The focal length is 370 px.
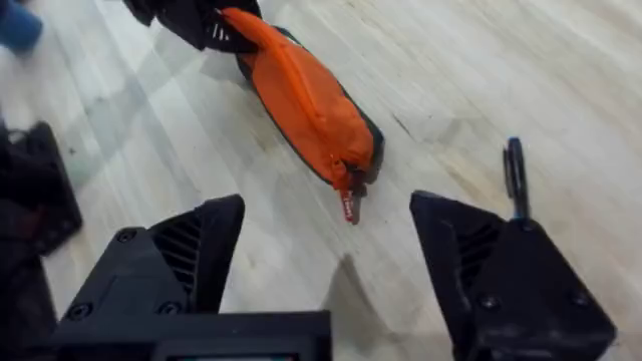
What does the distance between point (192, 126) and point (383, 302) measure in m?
0.312

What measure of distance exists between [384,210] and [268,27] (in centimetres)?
21.0

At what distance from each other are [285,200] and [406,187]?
5.06 inches

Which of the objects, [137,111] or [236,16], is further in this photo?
[137,111]

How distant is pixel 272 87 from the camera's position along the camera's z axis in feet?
1.246

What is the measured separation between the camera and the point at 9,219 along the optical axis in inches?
18.55

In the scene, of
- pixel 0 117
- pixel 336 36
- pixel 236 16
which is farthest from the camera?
pixel 0 117

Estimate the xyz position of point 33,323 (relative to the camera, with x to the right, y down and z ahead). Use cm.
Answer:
(-33.8, 17.2, 42.4)

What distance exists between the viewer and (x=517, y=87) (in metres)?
0.357

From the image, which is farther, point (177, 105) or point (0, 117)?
point (0, 117)

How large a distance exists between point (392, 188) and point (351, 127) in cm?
7.7

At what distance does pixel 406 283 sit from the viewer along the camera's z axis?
1.095 ft

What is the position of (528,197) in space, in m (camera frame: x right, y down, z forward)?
(0.178, 0.019, 0.323)

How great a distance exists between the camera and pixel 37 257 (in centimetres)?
46.4

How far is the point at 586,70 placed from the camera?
1.125 ft

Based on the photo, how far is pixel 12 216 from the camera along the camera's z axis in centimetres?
47.3

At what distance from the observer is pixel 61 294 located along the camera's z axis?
1.448ft

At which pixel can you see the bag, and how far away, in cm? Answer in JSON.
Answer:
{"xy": [305, 105], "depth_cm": 31.9}
